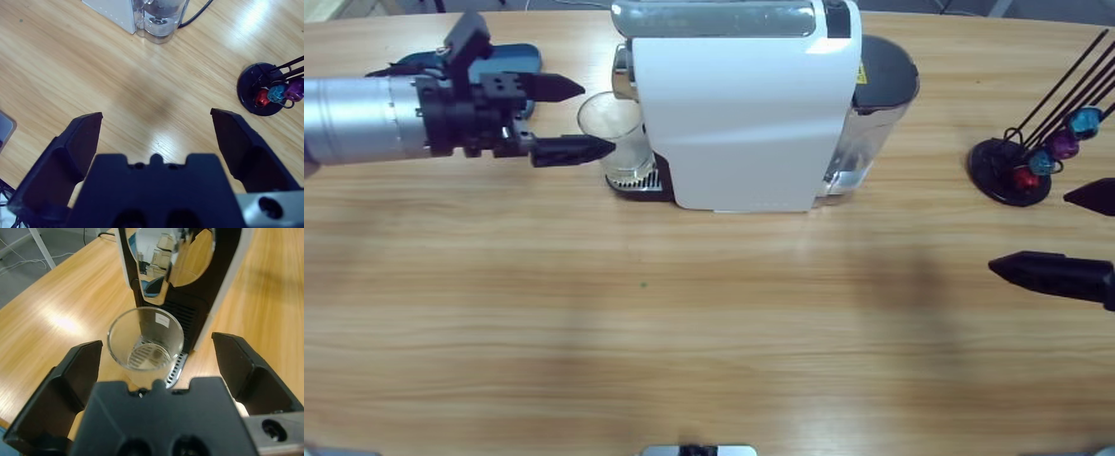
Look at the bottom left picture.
| closer to camera (the surface at (x=171, y=311) vs the surface at (x=233, y=341)) | the surface at (x=233, y=341) |
| 3D dist the surface at (x=288, y=318) to the surface at (x=233, y=341) | 12.0 in |
| line length the surface at (x=238, y=378) to the surface at (x=226, y=236) | 3.4 in |
| the surface at (x=238, y=378) camera distance | 3.3 in |
